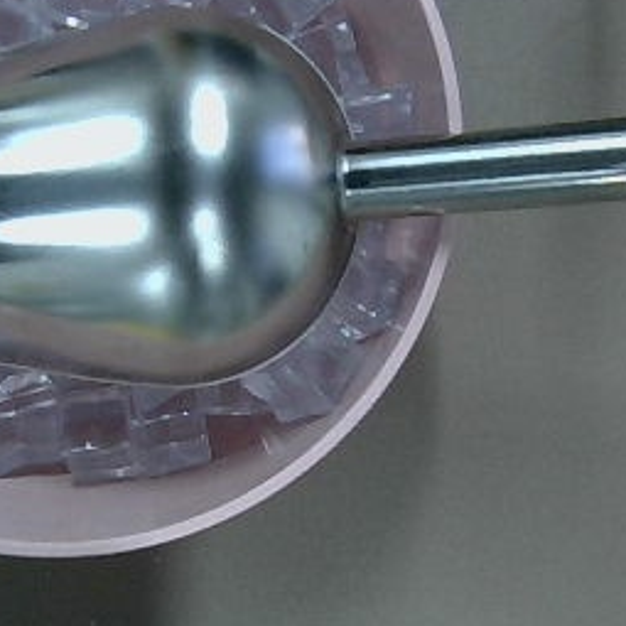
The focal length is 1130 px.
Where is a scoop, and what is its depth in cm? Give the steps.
Position in the image: (126, 200)
Endpoints: (224, 20), (304, 329)
Span in the image = sqrt((304 - 224)^2 + (329 - 20)^2) = 319 px
Real span: about 7.6 cm
Distance = focal length * real span / span in the image = 1130 * 7.6 / 319 = 26.9 cm
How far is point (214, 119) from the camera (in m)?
0.262
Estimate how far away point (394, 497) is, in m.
0.370
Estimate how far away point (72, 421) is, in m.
0.319
